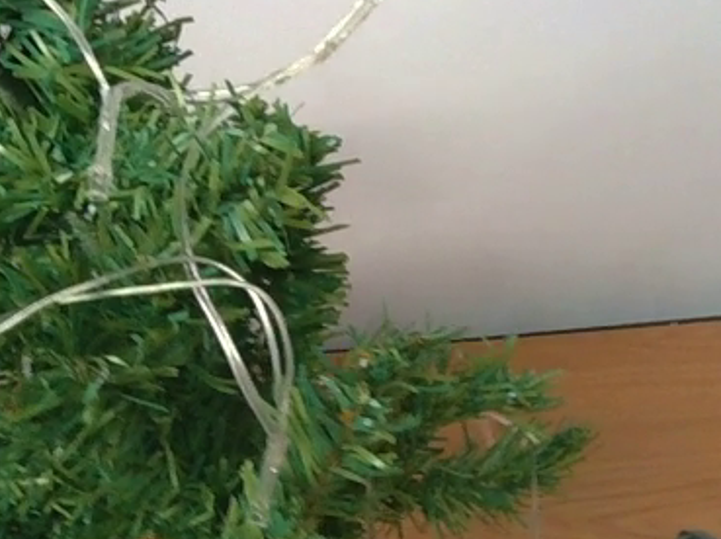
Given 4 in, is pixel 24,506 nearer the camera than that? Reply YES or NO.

NO

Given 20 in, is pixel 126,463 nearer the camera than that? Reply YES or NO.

YES

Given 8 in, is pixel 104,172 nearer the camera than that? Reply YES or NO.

YES

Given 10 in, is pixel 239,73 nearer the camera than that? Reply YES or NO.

NO

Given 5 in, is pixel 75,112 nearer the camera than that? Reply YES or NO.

NO

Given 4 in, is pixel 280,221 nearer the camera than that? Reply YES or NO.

NO

